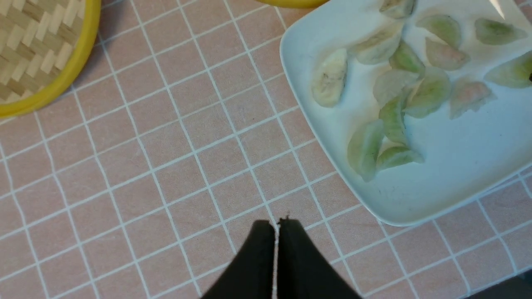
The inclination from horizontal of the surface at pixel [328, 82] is 21 degrees.
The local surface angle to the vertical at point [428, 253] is 90 degrees.
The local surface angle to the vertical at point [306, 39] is 58 degrees.
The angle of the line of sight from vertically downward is 10 degrees.
